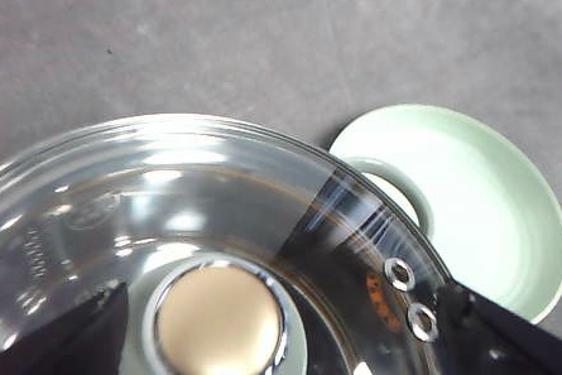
What's the range from the camera to the lid at column 265, row 356?
=> About 18.0 centimetres.
Vertically, in the gripper's view, how far is the lid at column 265, row 356 from the jaws' center line?
=> Just 4.2 centimetres down.
From the jaws, how far left or right is the lid at column 265, row 356?
=> For the lid at column 265, row 356: 0.6 centimetres to the left.
